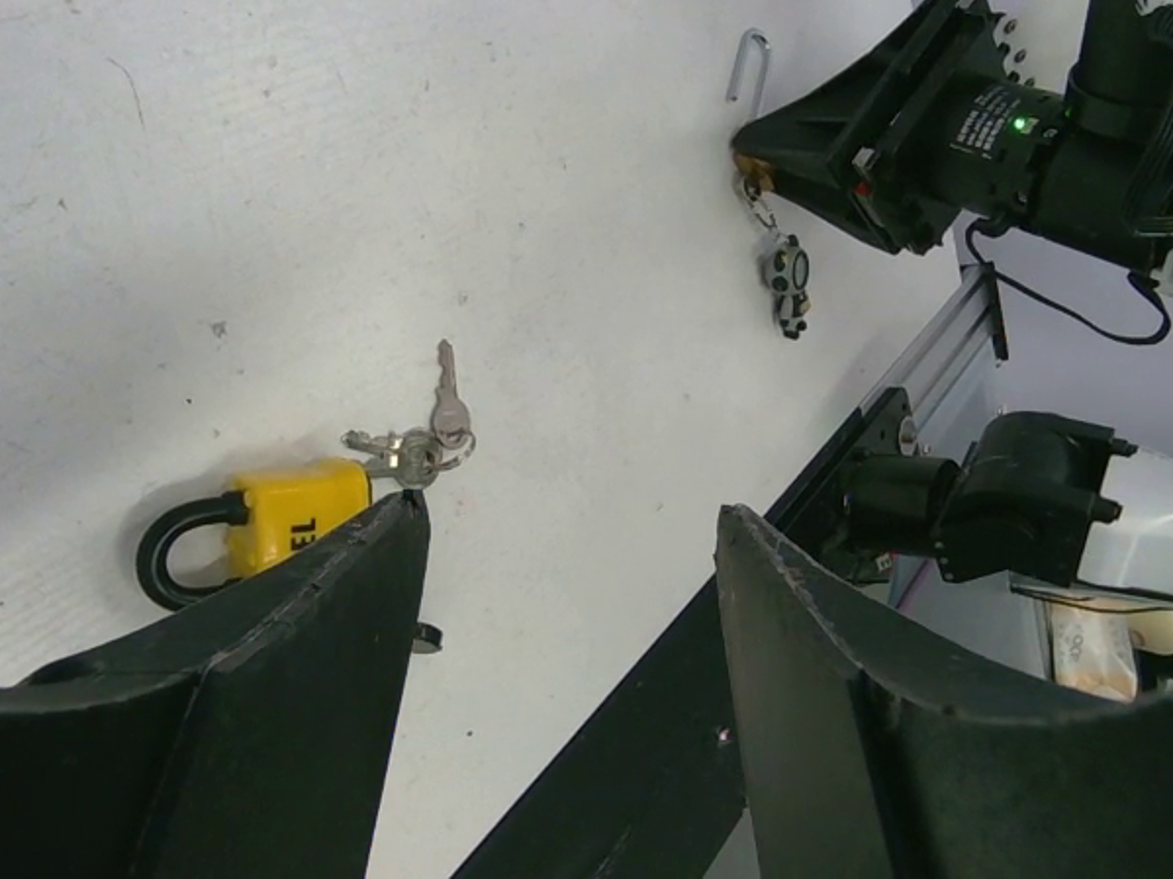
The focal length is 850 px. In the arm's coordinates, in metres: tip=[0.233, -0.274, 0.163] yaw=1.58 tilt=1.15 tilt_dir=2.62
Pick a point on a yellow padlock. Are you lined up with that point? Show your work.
Yellow padlock: pixel (282, 511)
Spot straight below the gripper: (198, 480)
Offset right in the image ≈ 0.014 m
Offset up in the image ≈ -0.008 m
Image right, in the arm's axes = (cos(yaw), sin(yaw)) = (cos(1.58), sin(1.58)) = (-0.009, 1.000)
Image up, in the arm's axes = (-sin(yaw), cos(yaw)) = (-1.000, -0.009)
Move = offset right × image right + offset up × image up = 0.014 × (-0.009, 1.000) + (-0.008) × (-1.000, -0.009) = (0.008, 0.014) m
Goal = tip + move = (0.233, -0.274) + (0.008, 0.014) = (0.241, -0.260) m
Length of the move = √(0.008² + 0.014²) = 0.016 m
Lined up (within 0.02 m)? 0.016 < 0.02, so yes
